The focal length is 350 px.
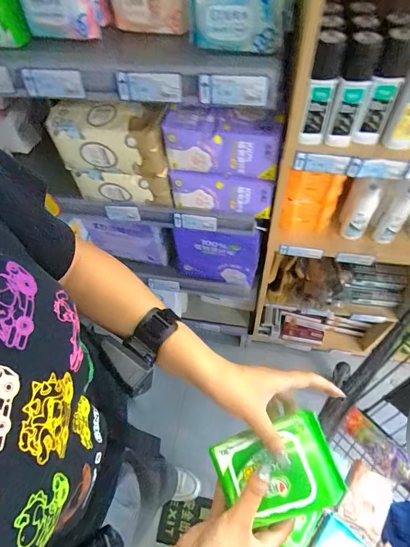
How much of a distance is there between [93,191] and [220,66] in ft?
1.293

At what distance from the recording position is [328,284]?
3.237ft

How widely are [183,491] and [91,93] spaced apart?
1.176 m

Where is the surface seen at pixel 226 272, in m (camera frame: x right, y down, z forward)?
(0.059, -0.004, 0.954)

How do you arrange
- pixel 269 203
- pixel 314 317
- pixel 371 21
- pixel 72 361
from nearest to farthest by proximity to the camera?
pixel 72 361, pixel 371 21, pixel 269 203, pixel 314 317

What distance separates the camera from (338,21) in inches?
18.76

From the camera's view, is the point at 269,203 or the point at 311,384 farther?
the point at 269,203

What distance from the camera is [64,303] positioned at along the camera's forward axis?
27.3 cm

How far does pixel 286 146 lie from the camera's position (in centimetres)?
56.3

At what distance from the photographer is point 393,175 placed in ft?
1.878

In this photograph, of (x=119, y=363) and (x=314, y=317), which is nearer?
(x=119, y=363)

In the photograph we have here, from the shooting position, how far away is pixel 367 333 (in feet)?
4.237

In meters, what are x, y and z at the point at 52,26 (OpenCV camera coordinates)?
(-0.246, -0.397, 0.556)

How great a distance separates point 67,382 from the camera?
0.273 metres

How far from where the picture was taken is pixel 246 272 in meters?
0.932

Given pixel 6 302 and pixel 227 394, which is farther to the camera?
pixel 227 394

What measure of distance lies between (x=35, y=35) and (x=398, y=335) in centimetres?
86.9

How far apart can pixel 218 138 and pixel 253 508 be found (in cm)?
53.0

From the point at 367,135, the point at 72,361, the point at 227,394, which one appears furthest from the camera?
the point at 367,135

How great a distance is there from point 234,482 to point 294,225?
0.553 meters

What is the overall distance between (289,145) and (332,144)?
0.069m

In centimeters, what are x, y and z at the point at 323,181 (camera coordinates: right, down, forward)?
(23.4, -18.1, 68.3)

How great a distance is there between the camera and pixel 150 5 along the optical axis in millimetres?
535
